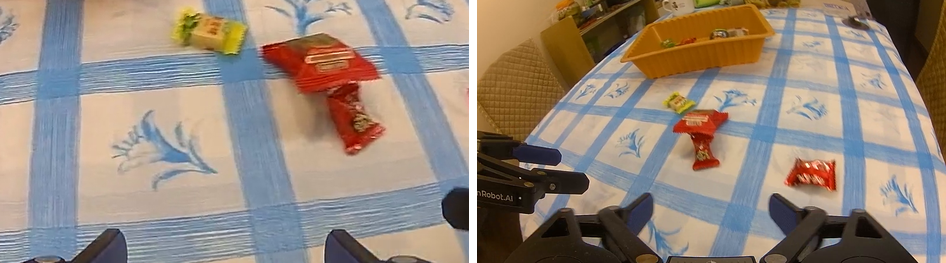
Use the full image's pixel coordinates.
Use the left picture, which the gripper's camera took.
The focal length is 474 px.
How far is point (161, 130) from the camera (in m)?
0.276
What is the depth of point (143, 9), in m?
0.334
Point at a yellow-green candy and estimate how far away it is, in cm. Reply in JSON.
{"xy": [210, 31], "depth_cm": 31.1}
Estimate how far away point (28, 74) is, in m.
0.292
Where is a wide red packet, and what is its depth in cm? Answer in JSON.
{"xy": [317, 59], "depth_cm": 26.9}
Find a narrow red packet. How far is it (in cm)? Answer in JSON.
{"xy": [353, 118], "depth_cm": 27.5}
